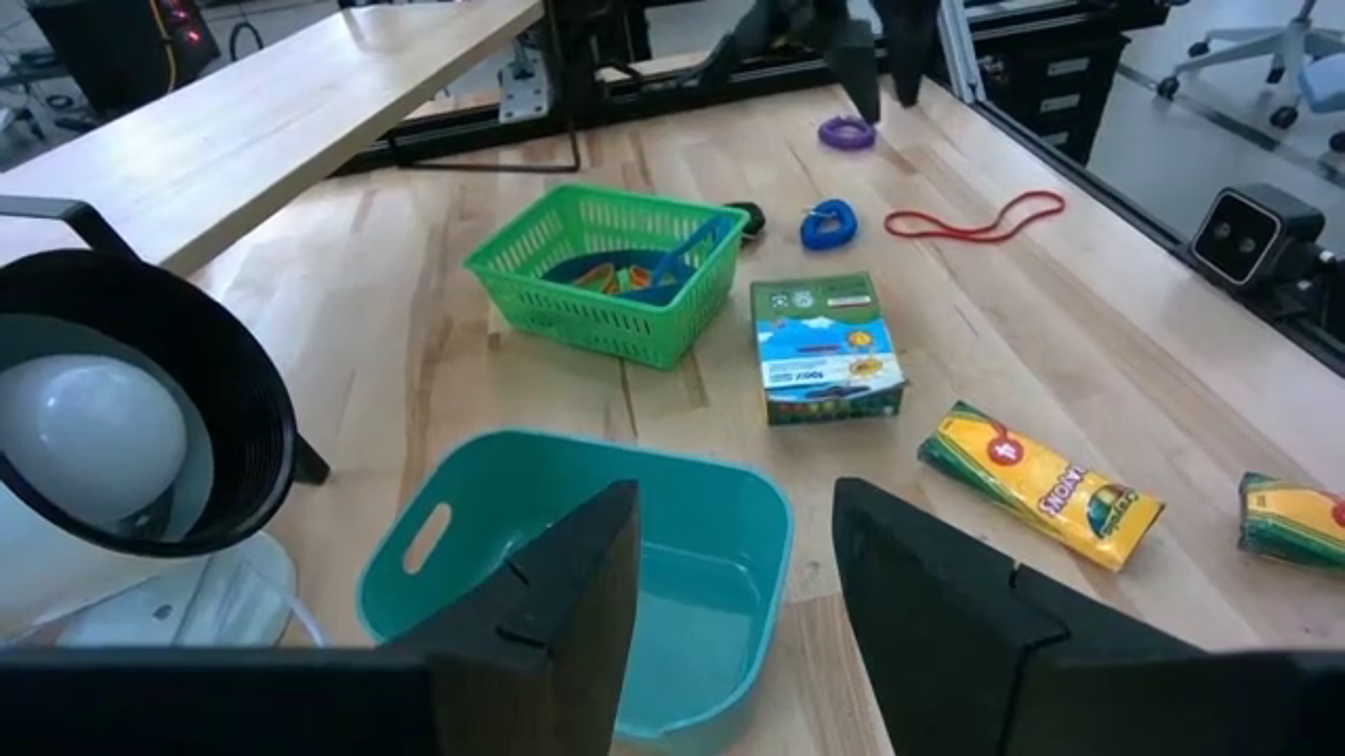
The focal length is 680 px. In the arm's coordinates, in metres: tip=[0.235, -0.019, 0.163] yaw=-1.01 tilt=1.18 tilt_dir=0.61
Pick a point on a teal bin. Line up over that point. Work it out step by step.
Teal bin: pixel (684, 572)
Going straight down, the gripper lands: below the picture
Offset right in the picture ≈ -0.031 m
Offset up in the picture ≈ 0.101 m
Picture right, in the arm's axes = (cos(yaw), sin(yaw)) = (cos(-1.01), sin(-1.01)) = (0.532, -0.847)
Picture up, in the arm's axes = (-sin(yaw), cos(yaw)) = (0.847, 0.532)
Move = offset right · picture right + offset up · picture up = -0.031 · (0.532, -0.847) + 0.101 · (0.847, 0.532) = (0.069, 0.080) m
Target = tip + move = (0.235, -0.019) + (0.069, 0.080) = (0.304, 0.061) m
Distance to move = √(0.069² + 0.080²) = 0.106 m
Lined up already (within 0.02 m)? 0.106 ≥ 0.02, so no
